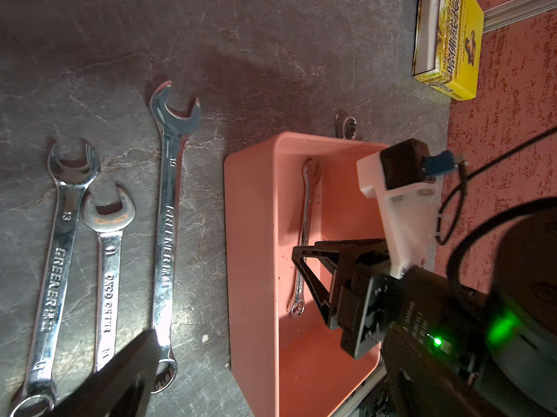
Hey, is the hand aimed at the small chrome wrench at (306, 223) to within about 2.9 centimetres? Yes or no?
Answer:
No
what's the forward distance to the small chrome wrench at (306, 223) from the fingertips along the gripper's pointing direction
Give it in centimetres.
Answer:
Still 18.4 centimetres.
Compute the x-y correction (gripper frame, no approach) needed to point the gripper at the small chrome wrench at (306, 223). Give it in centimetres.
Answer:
You'd move 4.2 centimetres to the right and 5.8 centimetres down.
